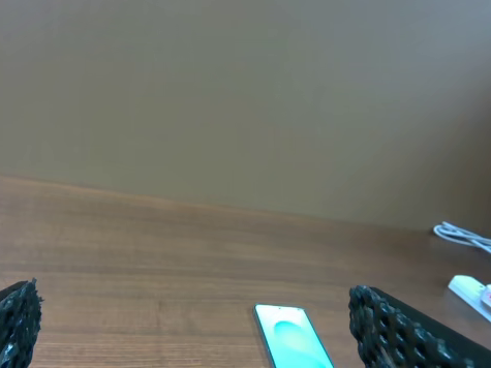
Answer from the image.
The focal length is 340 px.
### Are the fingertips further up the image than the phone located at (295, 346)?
yes

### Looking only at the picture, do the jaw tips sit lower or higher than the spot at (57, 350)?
higher

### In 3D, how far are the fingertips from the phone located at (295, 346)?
33.0 centimeters

